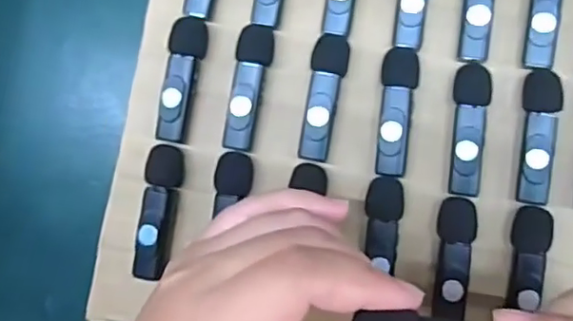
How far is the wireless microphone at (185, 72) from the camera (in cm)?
29.9
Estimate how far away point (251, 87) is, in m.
0.292
